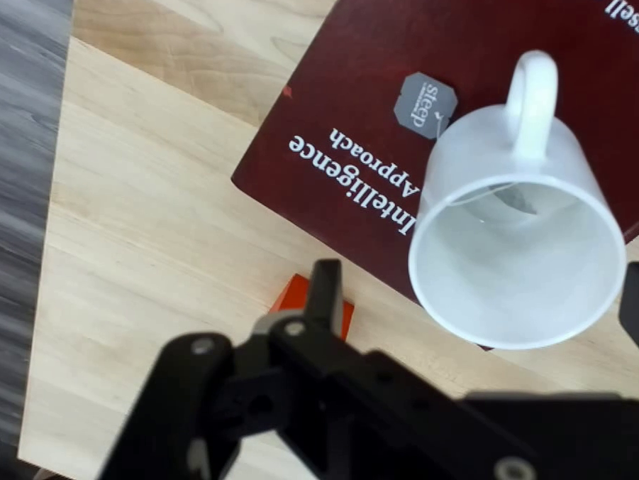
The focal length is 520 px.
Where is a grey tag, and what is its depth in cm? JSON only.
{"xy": [425, 104], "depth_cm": 25.5}
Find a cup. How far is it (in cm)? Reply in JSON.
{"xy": [518, 268], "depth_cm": 24.3}
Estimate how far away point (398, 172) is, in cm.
27.6
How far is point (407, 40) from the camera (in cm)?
24.1
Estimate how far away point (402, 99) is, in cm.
25.5
